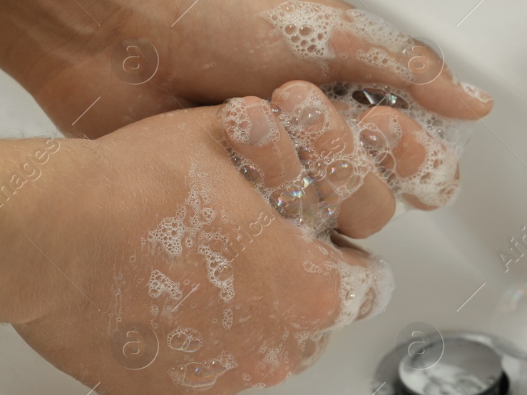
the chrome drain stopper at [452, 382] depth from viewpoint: 60 centimetres
